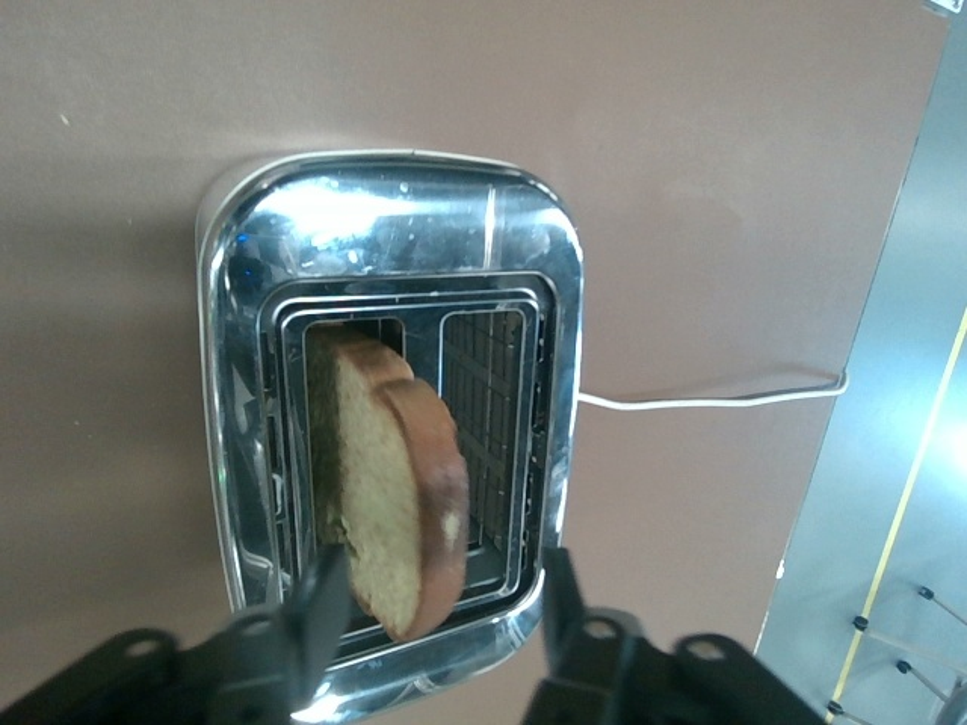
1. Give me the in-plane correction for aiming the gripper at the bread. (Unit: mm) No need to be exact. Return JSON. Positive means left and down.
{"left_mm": 23, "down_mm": -22}
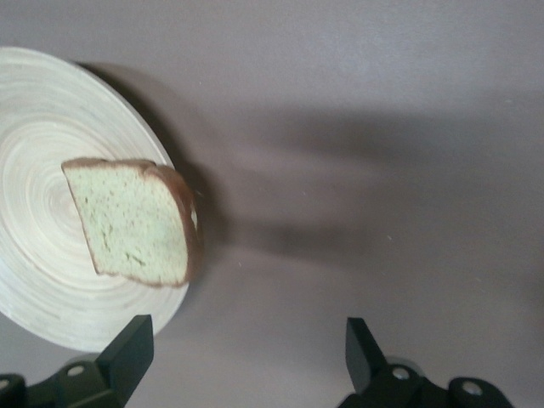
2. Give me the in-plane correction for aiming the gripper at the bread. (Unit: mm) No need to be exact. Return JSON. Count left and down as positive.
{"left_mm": 104, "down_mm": -48}
